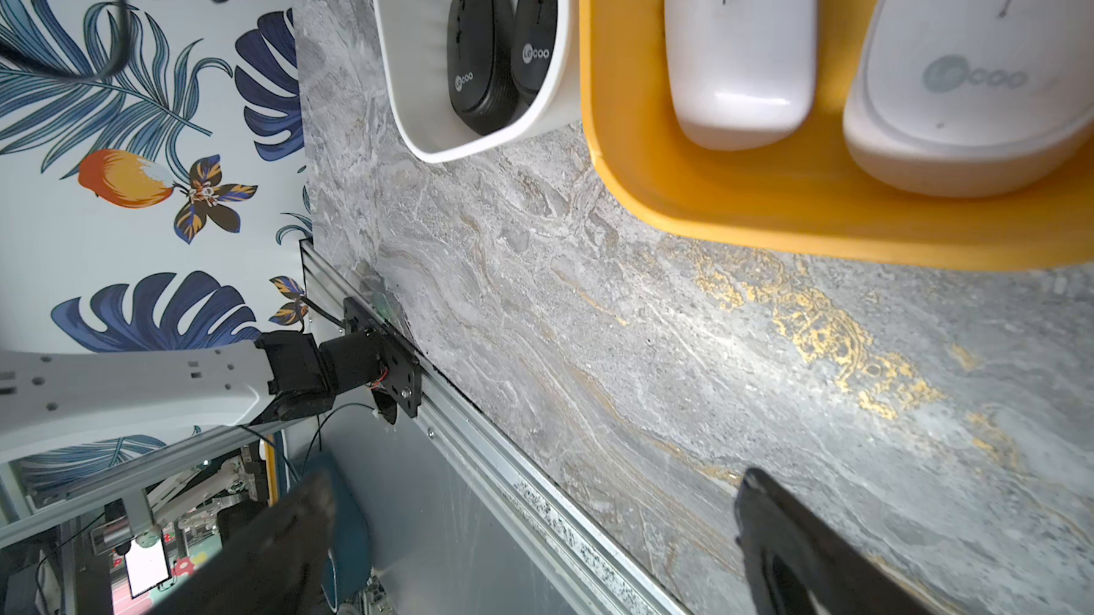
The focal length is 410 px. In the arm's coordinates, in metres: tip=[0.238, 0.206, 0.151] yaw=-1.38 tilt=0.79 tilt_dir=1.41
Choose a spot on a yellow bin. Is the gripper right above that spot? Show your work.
Yellow bin: at (787, 196)
Going straight down, the gripper lands at: (752, 325)
Offset right in the picture ~ 0.013 m
Offset up in the picture ~ 0.059 m
Picture right, in the arm's axes = (cos(yaw), sin(yaw)) = (cos(-1.38), sin(-1.38)) = (0.190, -0.982)
Picture up, in the arm's axes = (-sin(yaw), cos(yaw)) = (0.982, 0.190)
Move = offset right * picture right + offset up * picture up = 0.013 * (0.190, -0.982) + 0.059 * (0.982, 0.190) = (0.060, -0.002) m
New position = tip + move = (0.238, 0.206) + (0.060, -0.002) = (0.298, 0.204) m
Distance to move = sqrt(0.060**2 + (-0.002)**2) = 0.060 m
Lined up (within 0.02 m)? 0.060 >= 0.02, so no
